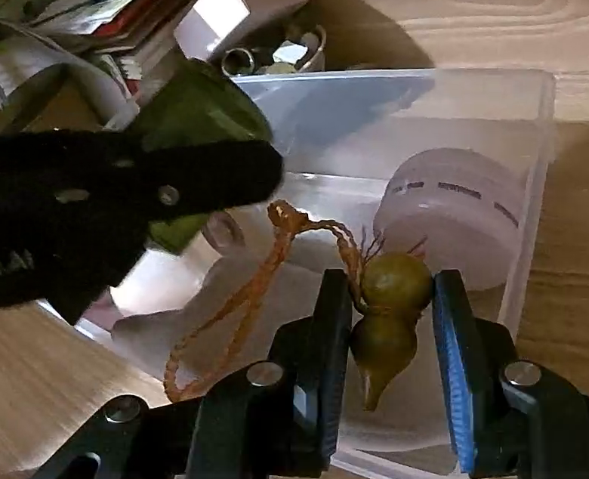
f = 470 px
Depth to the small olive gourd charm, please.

10.6 centimeters

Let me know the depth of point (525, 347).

16.8 centimeters

